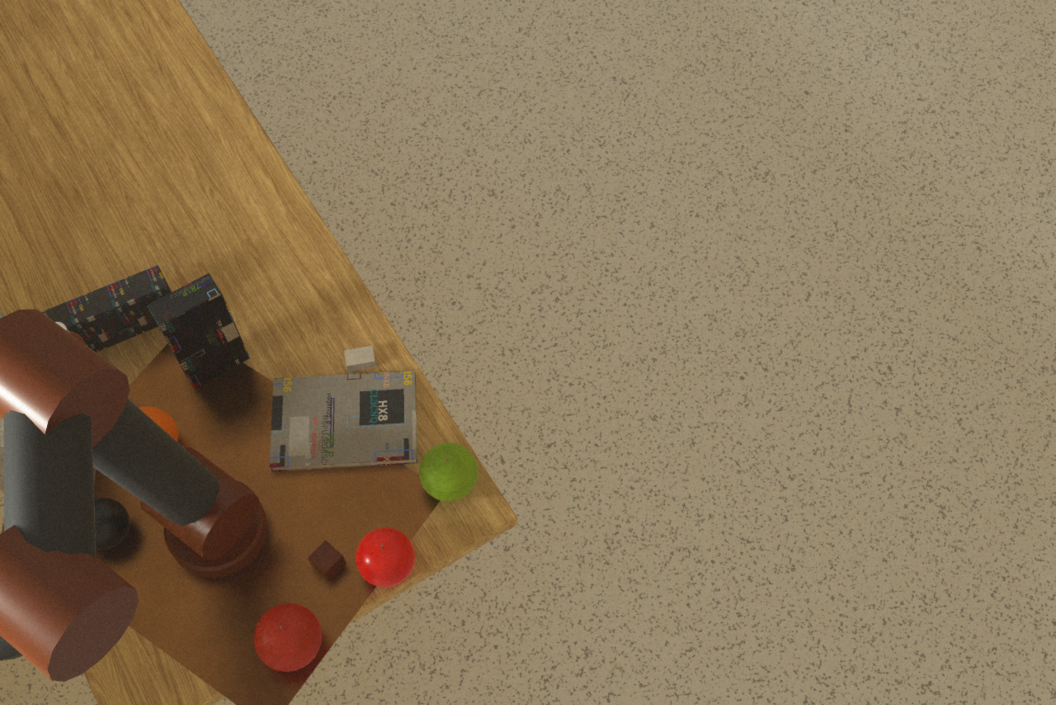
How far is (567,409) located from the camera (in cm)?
235.3

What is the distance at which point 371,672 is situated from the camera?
211.4 cm

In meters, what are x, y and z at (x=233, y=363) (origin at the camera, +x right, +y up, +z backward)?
(-0.410, -0.016, -1.688)

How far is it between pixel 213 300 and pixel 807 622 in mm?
1213

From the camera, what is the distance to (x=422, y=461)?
157.0 centimetres

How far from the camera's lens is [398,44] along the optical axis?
279.4cm

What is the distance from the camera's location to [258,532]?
154.6 cm

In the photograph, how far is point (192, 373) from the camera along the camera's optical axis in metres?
1.65

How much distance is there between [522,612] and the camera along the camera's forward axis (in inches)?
85.16

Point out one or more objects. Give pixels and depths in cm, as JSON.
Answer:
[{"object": "box", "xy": [200, 330], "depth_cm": 158.1}, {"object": "book", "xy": [343, 421], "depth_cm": 164.0}]

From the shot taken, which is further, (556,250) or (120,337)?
(556,250)

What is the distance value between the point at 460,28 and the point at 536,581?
52.54 inches

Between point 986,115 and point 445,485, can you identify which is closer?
point 445,485

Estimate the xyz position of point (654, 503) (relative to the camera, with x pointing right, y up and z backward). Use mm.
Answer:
(236, -281, -2260)

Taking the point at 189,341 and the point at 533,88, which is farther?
the point at 533,88

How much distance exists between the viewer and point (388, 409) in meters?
1.65

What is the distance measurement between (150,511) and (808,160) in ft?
5.55

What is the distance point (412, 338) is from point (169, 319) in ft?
3.05
